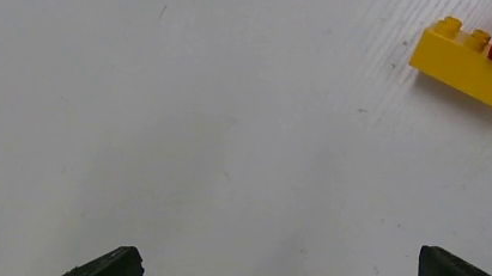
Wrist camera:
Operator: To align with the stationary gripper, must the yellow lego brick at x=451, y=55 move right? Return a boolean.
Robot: false
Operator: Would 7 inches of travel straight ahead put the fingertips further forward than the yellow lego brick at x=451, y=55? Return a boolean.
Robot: true
